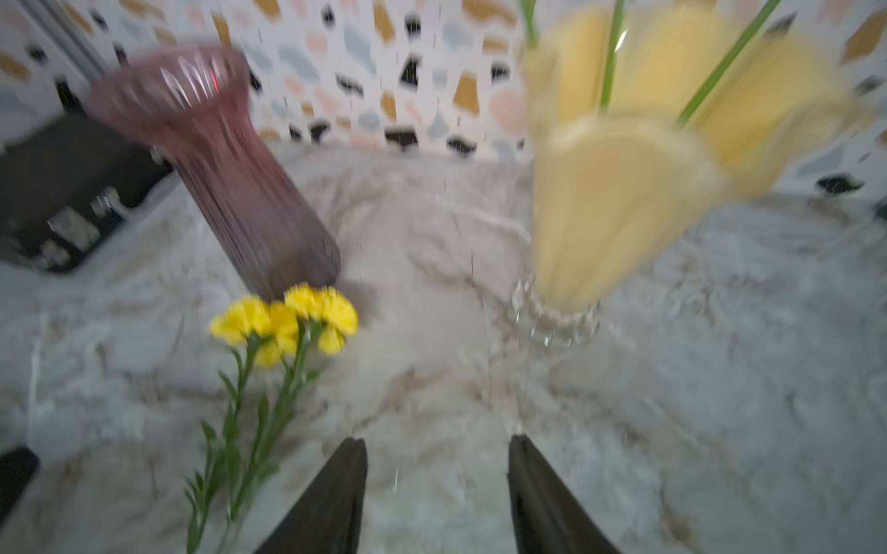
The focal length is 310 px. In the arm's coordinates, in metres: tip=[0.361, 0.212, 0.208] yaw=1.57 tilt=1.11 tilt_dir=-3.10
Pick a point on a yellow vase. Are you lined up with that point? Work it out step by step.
Yellow vase: pixel (615, 201)
Going straight down, the gripper lands at: (458, 498)
Error right in the picture ≈ 0.088 m
Error up in the picture ≈ 0.105 m
Picture right, in the arm's axes = (cos(yaw), sin(yaw)) = (cos(1.57), sin(1.57)) = (0.001, 1.000)
Picture up, in the arm's axes = (-sin(yaw), cos(yaw)) = (-1.000, 0.001)
Move = error right * picture right + error up * picture up = 0.088 * (0.001, 1.000) + 0.105 * (-1.000, 0.001) = (-0.105, 0.088) m
Target = tip + move = (0.361, 0.212) + (-0.105, 0.088) = (0.256, 0.300) m
Length of the move = sqrt((-0.105)^2 + 0.088^2) = 0.137 m
Lined up (within 0.02 m)? 0.137 >= 0.02, so no
